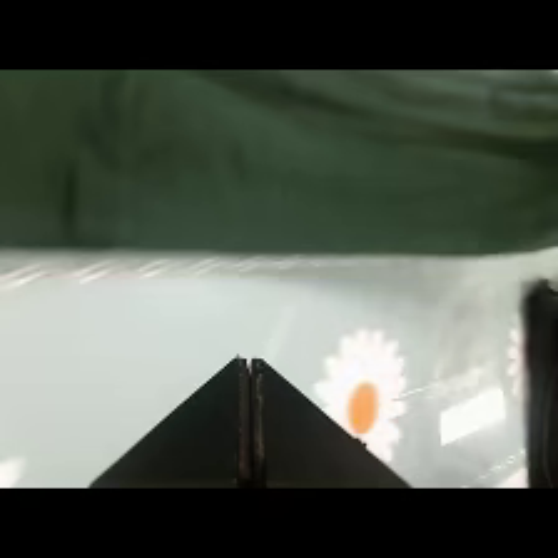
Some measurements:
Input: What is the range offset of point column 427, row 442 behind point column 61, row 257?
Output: Around 9.2 inches.
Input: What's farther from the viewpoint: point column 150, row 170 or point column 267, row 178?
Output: Point column 267, row 178.
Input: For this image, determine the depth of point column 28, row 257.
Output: Around 10.7 inches.
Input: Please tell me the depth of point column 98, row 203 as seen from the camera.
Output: Around 11.6 inches.
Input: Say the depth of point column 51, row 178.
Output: Around 10.9 inches.
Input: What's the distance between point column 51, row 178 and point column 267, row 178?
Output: Around 5.6 inches.
